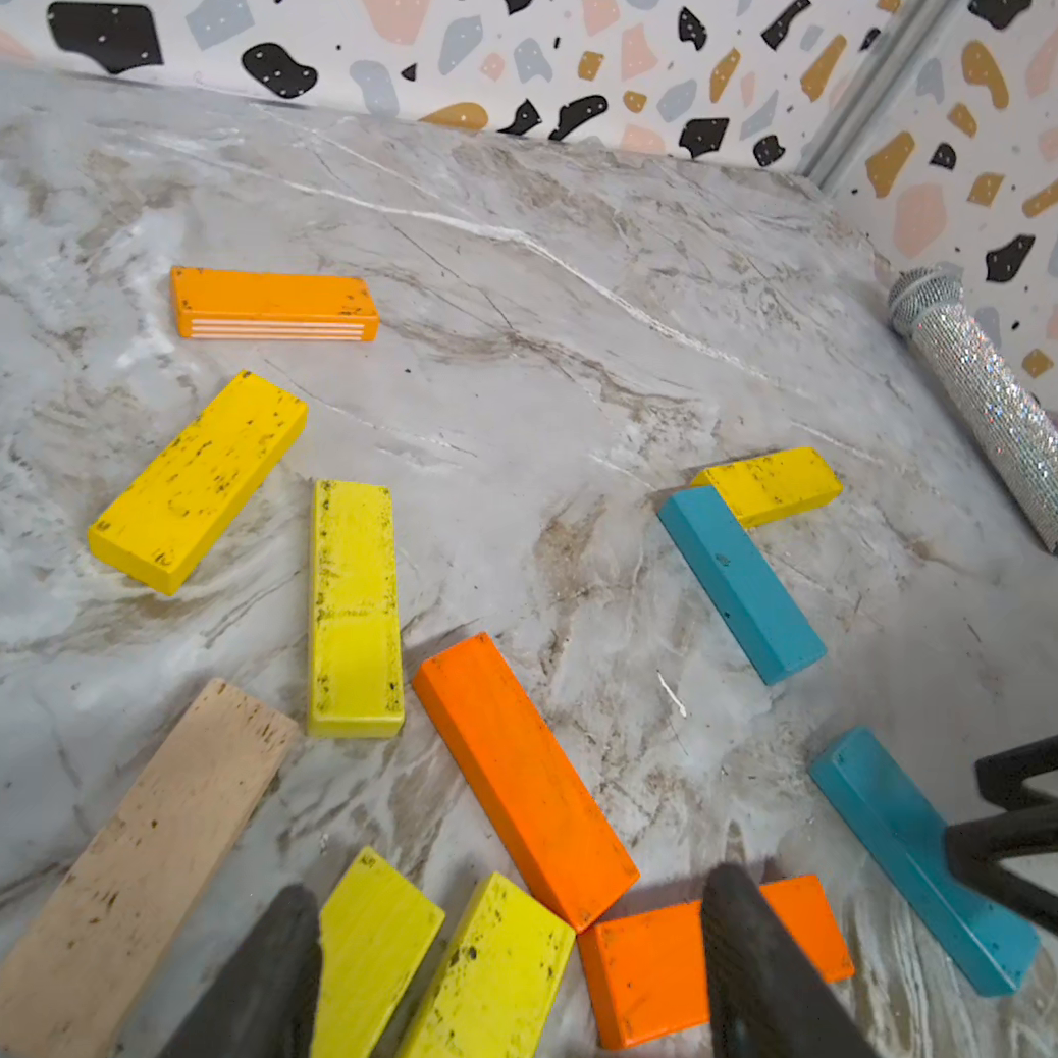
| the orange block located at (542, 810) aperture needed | 3.1 cm |
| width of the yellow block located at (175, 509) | 3.3 cm |
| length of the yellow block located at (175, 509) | 8.8 cm |
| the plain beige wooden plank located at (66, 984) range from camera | 15.5 cm |
